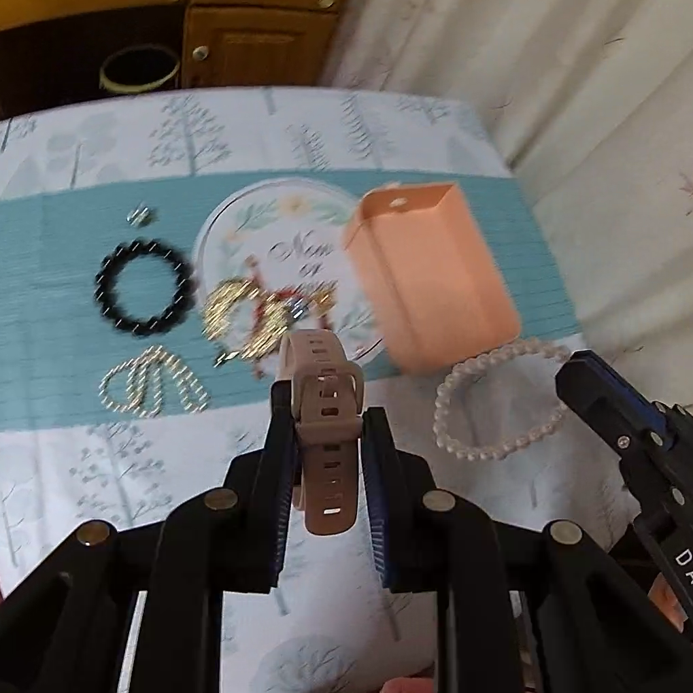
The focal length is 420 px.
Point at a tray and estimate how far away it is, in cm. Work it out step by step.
Pixel: (433, 277)
Edges: (390, 186), (465, 360)
Size in pixels = sqrt((465 - 390)^2 + (360 - 186)^2) = 189 px
Actual size: about 18.7 cm
Depth = focal length * actual size / size in pixels = 420 * 18.7 / 189 = 41.6 cm
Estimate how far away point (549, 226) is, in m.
0.49
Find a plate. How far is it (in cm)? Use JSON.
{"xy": [256, 222], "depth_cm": 39.3}
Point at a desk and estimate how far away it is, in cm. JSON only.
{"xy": [52, 467], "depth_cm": 27.0}
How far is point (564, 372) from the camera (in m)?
0.15
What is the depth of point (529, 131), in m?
0.49
